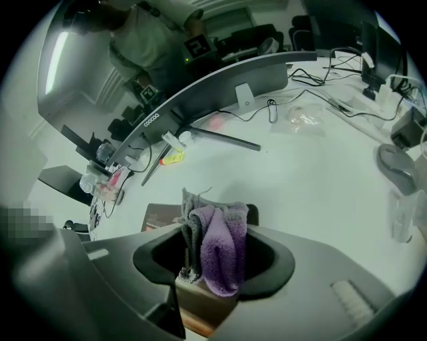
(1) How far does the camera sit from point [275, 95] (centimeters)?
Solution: 19.7 centimeters
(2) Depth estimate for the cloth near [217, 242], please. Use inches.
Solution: 2.5 inches
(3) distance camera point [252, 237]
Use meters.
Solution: 0.067 meters
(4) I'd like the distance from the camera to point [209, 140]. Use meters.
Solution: 0.223 meters
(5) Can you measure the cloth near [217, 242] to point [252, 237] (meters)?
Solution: 0.027 meters
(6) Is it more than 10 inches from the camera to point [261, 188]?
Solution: No
